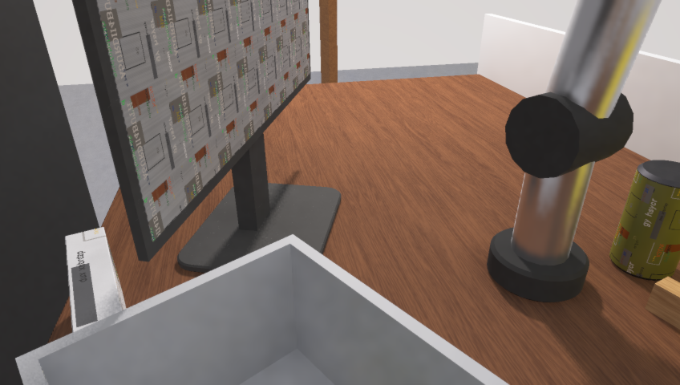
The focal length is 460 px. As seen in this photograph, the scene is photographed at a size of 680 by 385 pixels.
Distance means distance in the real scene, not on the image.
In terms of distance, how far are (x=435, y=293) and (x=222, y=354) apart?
23.7 centimetres

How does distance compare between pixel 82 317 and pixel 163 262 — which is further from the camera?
pixel 163 262

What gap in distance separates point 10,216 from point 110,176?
176.9cm

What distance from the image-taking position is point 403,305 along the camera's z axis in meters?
0.484

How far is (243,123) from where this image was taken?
0.489 metres

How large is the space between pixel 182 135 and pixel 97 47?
0.109m

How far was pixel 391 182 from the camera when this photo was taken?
2.419 feet

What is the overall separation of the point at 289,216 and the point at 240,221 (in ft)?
0.225

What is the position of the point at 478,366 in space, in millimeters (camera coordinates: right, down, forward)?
(79, 99, 263)

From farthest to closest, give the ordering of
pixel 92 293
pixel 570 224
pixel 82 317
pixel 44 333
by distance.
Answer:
pixel 44 333 > pixel 570 224 > pixel 92 293 > pixel 82 317

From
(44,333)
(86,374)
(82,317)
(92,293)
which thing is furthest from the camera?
(44,333)

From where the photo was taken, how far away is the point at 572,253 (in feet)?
1.657

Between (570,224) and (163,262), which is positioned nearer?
(570,224)

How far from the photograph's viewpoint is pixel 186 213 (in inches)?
14.91

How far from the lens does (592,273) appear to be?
530 millimetres

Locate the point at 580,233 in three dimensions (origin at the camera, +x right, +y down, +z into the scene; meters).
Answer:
(0.315, 0.054, 0.603)

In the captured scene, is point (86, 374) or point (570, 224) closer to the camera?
point (86, 374)

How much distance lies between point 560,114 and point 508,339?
0.214m

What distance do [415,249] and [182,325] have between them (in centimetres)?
32.1

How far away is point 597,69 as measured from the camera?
0.384m

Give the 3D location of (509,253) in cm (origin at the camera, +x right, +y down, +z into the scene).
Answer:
(18.5, 6.7, 50.4)

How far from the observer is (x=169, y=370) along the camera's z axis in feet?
1.106

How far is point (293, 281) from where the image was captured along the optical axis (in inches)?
15.36
